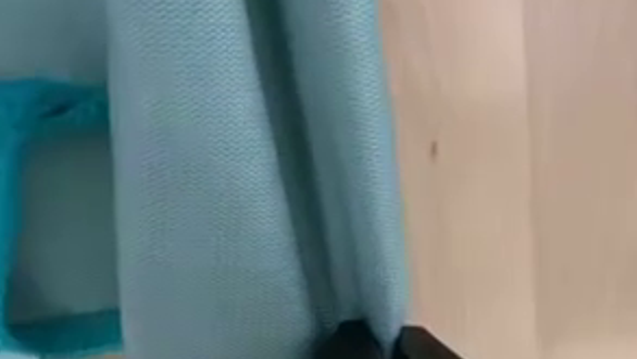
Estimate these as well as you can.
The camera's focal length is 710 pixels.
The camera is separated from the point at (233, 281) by 9.8 centimeters.
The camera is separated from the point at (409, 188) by 15.6 centimeters.
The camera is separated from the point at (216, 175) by 9.7 centimeters.
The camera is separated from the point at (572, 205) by 17.6 centimeters.
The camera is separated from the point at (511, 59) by 16.8 centimeters.
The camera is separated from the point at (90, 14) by 12.4 centimeters.
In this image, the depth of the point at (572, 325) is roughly 17.7 centimeters.
